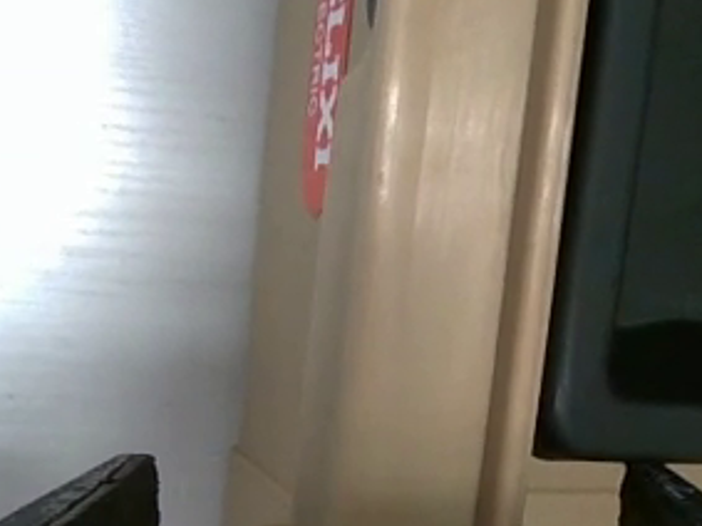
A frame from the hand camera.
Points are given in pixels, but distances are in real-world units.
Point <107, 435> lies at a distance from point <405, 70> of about 7.3 inches.
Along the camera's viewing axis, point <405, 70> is 4.5 inches out.
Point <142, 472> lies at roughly 5.8 inches from the camera.
